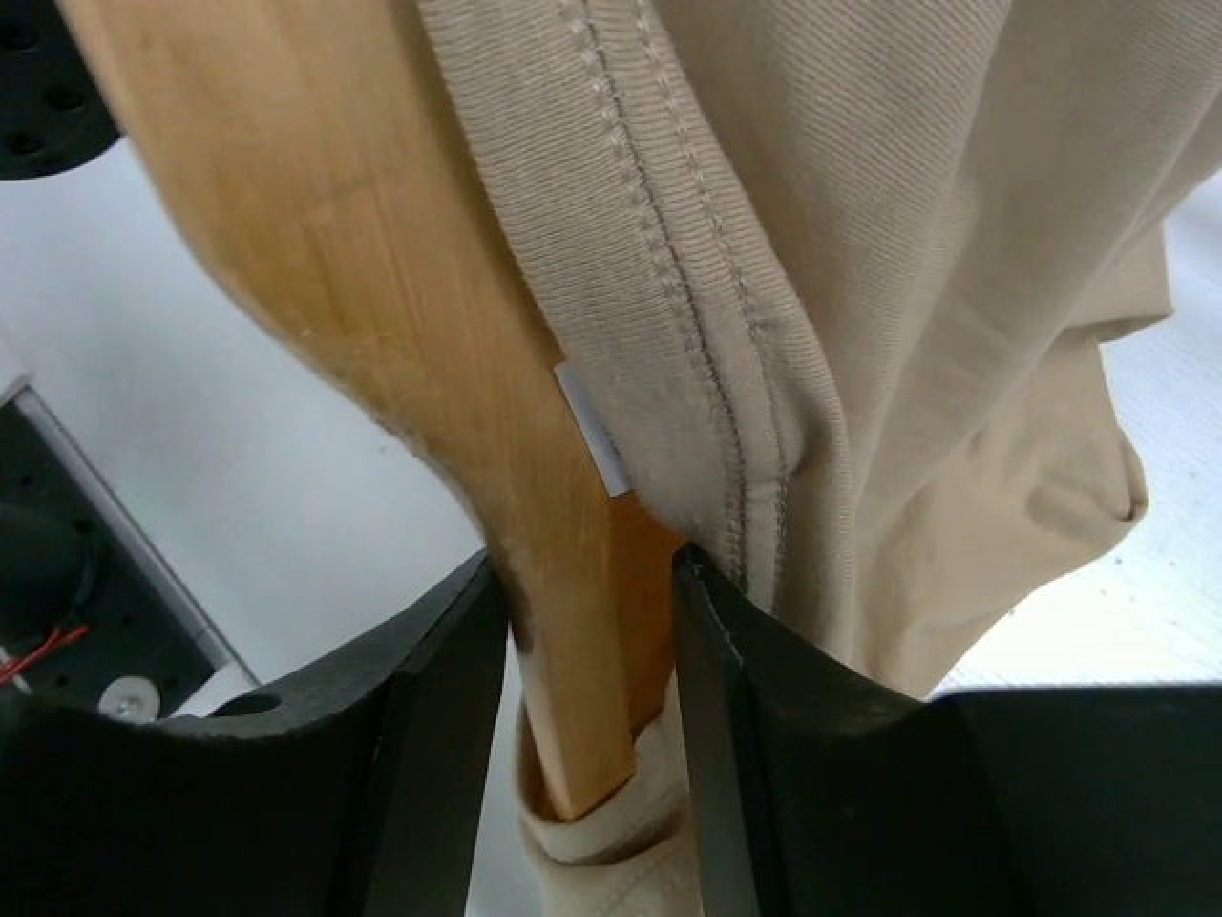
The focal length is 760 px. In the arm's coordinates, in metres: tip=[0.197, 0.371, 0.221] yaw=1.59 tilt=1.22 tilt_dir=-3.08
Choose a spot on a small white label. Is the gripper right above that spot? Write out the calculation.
Small white label: at (604, 453)
Spot straight below the gripper: (588, 561)
Offset right in the picture ≈ 0.008 m
Offset up in the picture ≈ 0.010 m
Picture right, in the arm's axes = (cos(yaw), sin(yaw)) = (cos(1.59), sin(1.59)) = (-0.019, 1.000)
Picture up, in the arm's axes = (-sin(yaw), cos(yaw)) = (-1.000, -0.019)
Move = offset right * picture right + offset up * picture up = 0.008 * (-0.019, 1.000) + 0.010 * (-1.000, -0.019) = (-0.010, 0.008) m
New position = tip + move = (0.197, 0.371) + (-0.010, 0.008) = (0.187, 0.379) m
Distance to move = sqrt((-0.010)^2 + 0.008^2) = 0.013 m
Lined up (within 0.02 m)? 0.013 < 0.02, so yes
